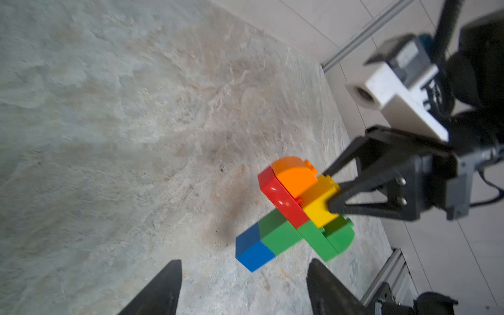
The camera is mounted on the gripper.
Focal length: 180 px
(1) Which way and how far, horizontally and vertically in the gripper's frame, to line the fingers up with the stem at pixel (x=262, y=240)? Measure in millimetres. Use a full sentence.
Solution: To line the gripper up with the stem at pixel (x=262, y=240) in its own frame, it should move 20 mm right and 73 mm down.
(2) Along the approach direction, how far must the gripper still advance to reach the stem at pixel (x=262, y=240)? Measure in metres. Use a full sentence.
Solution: Depth-wise, along the approach, the stem at pixel (x=262, y=240) lies in front of the fingers by 0.080 m.
